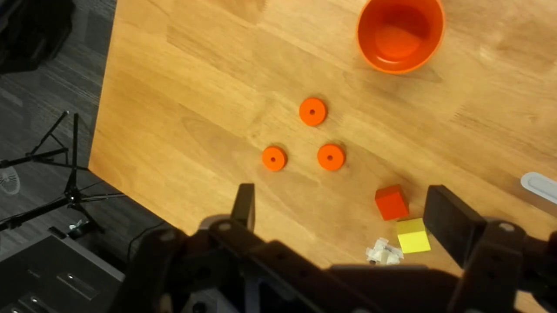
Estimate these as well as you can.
- 0.068 m wide hole, the red-orange block at pixel (389, 200) pass or not
- yes
- Q: distance between the yellow block at pixel (412, 240) and the red-orange block at pixel (389, 200)?
- approx. 0.060 m
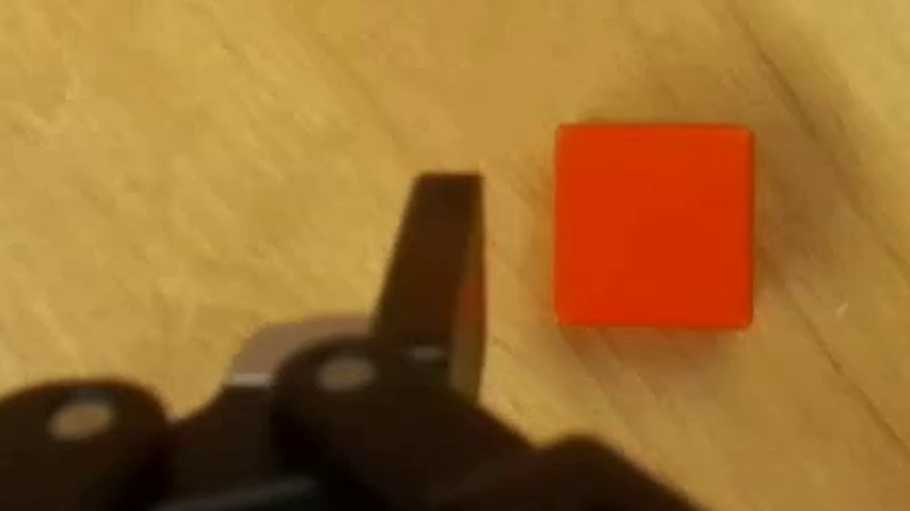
- 0.019 m wide hole, the orange block at pixel (649, 176) pass or not
- no
